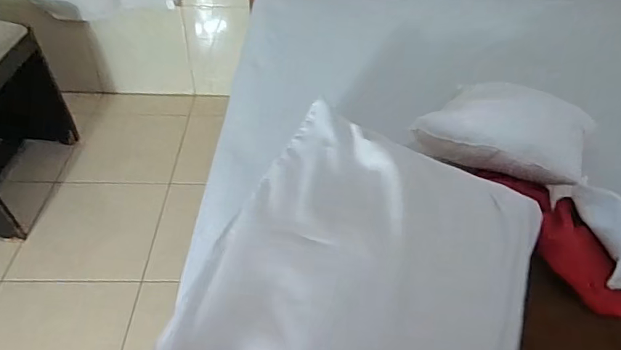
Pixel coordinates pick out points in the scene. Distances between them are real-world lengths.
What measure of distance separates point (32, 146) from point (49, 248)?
426 mm

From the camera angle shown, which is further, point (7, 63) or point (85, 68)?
point (85, 68)

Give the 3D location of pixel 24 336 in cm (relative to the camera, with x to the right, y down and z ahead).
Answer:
(-80.4, 45.6, 125.8)

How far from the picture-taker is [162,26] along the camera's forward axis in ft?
5.929

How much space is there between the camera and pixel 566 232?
2.200 feet

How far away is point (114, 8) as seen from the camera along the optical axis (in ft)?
5.741

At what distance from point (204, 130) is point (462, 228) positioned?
4.754 feet

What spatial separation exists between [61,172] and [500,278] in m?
1.593

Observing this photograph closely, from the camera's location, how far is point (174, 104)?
200.3cm

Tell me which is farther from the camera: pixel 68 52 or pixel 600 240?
pixel 68 52

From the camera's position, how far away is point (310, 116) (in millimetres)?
759

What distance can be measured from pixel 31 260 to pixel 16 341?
0.266m

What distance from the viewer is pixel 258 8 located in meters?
1.436

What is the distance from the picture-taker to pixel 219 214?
798mm

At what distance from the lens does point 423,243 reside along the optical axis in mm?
518

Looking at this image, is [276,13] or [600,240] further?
[276,13]

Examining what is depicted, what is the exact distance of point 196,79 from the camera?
199.8 cm

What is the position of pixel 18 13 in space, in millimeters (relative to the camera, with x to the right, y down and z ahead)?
(-1162, -643, 1775)

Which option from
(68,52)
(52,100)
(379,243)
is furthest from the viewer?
(68,52)

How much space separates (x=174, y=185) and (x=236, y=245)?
1139 millimetres

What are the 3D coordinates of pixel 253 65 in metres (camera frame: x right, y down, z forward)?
(-0.135, -0.261, 1.060)

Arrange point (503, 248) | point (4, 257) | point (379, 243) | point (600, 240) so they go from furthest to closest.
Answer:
point (4, 257), point (600, 240), point (503, 248), point (379, 243)

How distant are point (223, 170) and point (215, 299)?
0.427 meters
